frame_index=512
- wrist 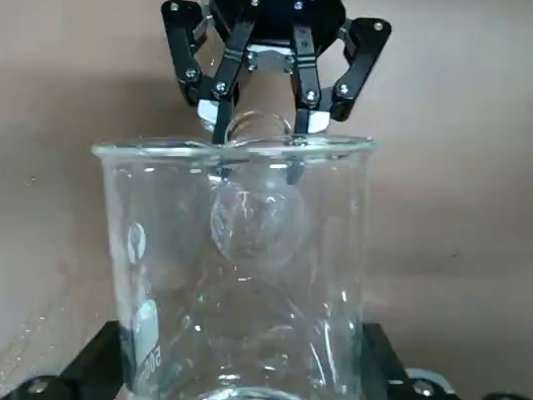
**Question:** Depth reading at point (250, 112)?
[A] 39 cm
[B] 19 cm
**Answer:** [A]

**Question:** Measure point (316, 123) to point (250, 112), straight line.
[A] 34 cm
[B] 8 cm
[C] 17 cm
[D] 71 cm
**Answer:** [C]

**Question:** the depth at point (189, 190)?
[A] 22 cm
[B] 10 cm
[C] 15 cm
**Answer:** [A]

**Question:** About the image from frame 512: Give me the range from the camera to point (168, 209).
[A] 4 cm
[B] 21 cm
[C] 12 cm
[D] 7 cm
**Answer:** [B]

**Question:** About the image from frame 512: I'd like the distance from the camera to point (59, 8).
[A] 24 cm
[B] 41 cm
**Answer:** [B]

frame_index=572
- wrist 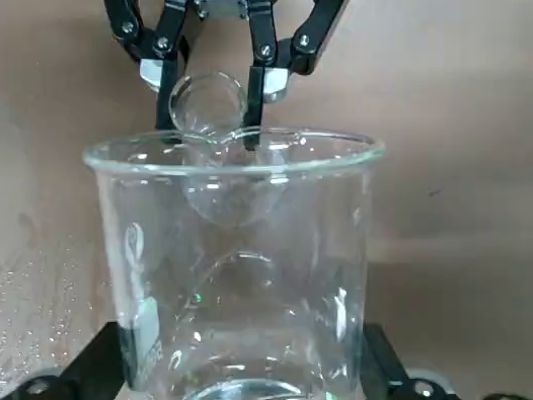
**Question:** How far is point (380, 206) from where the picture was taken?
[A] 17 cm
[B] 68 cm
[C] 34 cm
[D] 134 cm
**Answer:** [C]

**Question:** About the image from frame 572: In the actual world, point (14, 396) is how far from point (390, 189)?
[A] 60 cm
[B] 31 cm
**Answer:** [B]

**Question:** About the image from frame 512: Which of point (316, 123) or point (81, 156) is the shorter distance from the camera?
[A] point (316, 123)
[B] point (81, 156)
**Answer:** [A]

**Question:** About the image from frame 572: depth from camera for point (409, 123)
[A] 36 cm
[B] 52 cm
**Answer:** [A]

